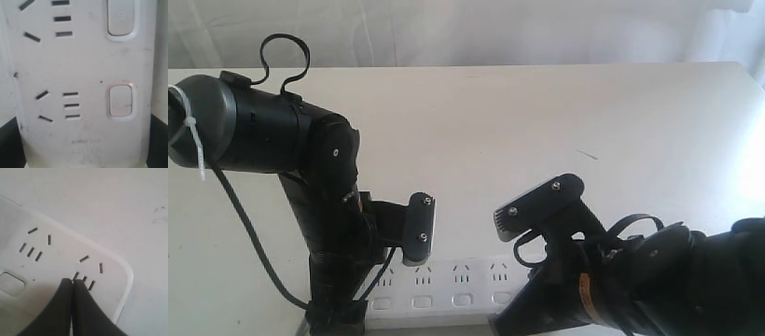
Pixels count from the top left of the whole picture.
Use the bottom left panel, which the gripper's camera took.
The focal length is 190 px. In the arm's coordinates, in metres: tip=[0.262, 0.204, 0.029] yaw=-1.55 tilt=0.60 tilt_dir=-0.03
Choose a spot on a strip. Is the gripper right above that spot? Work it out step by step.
Strip: pixel (27, 242)
Spot straight below the gripper: (71, 302)
Error right in the image ~ -0.032 m
Error up in the image ~ 0.042 m
Image right, in the arm's axes = (cos(yaw), sin(yaw)) = (cos(-1.55), sin(-1.55)) = (0.021, -1.000)
Image up, in the arm's axes = (-sin(yaw), cos(yaw)) = (1.000, 0.021)
Move = error right * image right + error up * image up = -0.032 * (0.021, -1.000) + 0.042 * (1.000, 0.021) = (0.041, 0.033) m
New position = tip + move = (0.262, 0.204) + (0.041, 0.033) = (0.303, 0.237) m
Length of the move = sqrt(0.041**2 + 0.033**2) = 0.053 m
Lined up (within 0.02 m)? 0.053 >= 0.02, so no
